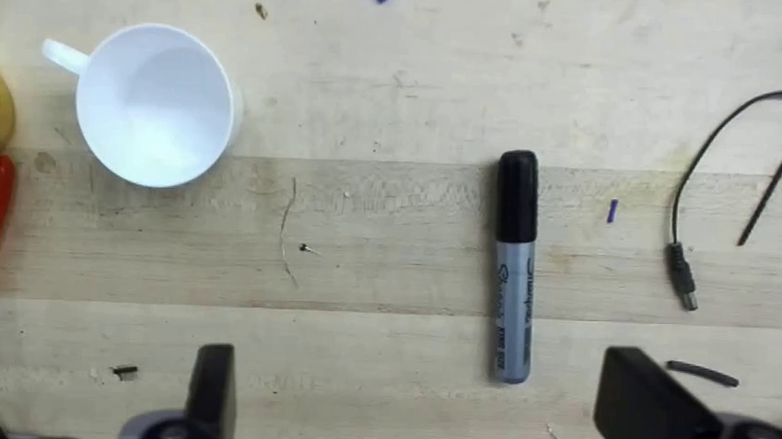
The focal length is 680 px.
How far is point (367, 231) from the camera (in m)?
0.40
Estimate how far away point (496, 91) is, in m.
0.38
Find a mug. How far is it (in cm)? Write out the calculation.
Location: (156, 105)
Edges: (121, 29), (191, 179)
Span in the image = √((191 − 121)² + (179 − 29)²) = 166 px
Physical span ≈ 7.3 cm
Distance = focal length × physical span / span in the image = 680 × 7.3 / 166 = 29.9 cm
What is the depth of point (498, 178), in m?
0.38
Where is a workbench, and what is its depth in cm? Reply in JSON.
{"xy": [344, 363], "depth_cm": 42.5}
